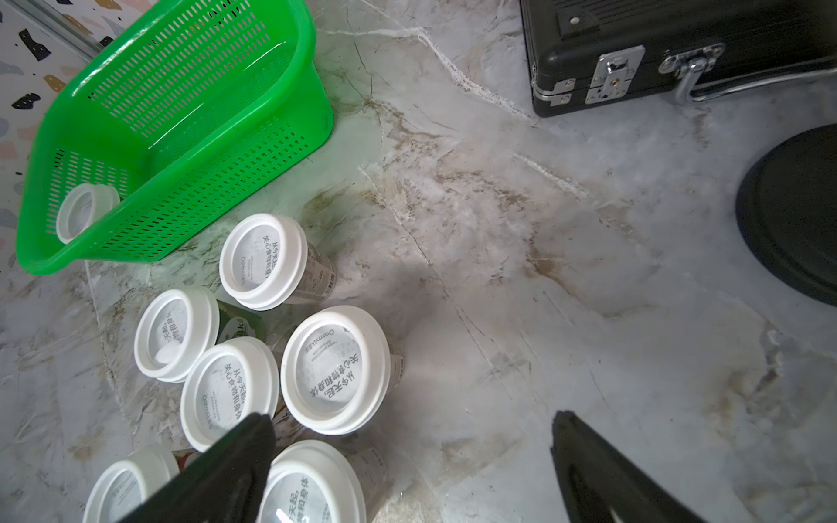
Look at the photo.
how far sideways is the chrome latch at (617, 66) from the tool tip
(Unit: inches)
Right 6 inches.
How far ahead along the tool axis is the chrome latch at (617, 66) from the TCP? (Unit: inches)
7 inches.
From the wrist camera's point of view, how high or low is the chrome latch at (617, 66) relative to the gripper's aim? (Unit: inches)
Up 4 inches.
